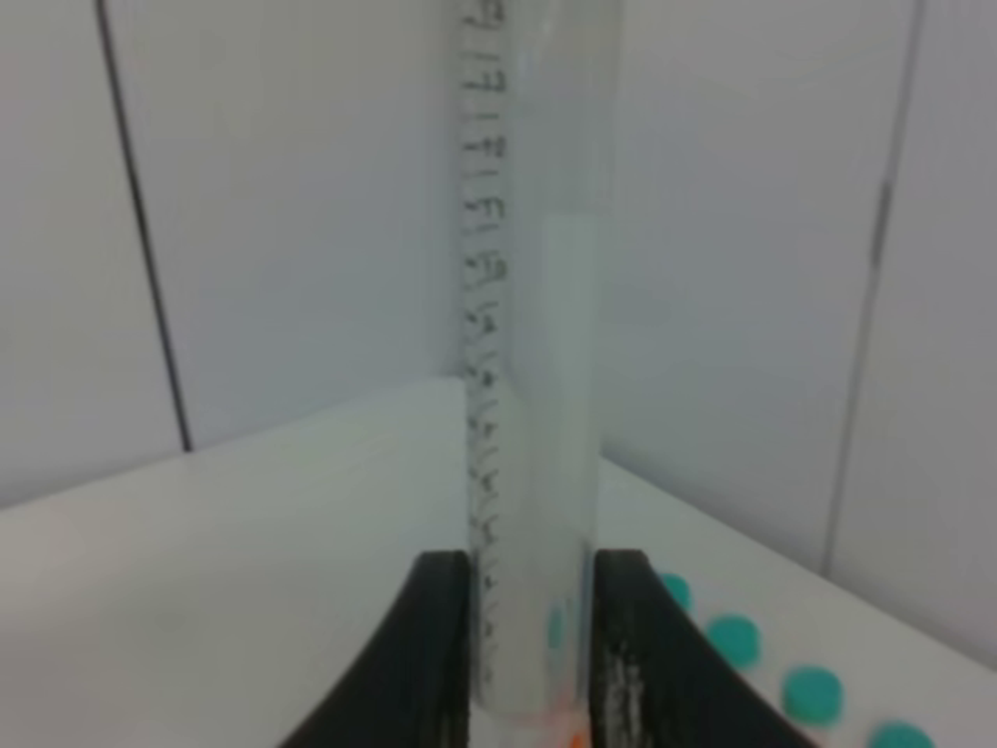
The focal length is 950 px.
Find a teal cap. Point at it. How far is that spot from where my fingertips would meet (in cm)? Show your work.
Where the fingertips would meet: pixel (521, 611), depth ≈ 12.0 cm
Teal cap: pixel (736, 638), depth ≈ 37.5 cm
Forward = object depth - fingertip depth = 37.5 - 12.0 = 25.5 cm
Right of the fingertips ≈ 8.9 cm
Down from the fingertips ≈ 7.3 cm
Distance = √(forward² + right² + down²) = √(25.5² + 8.9² + 7.3²) = 28.0 cm
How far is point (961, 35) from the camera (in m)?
0.464
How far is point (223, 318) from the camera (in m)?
0.757
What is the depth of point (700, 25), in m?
0.598
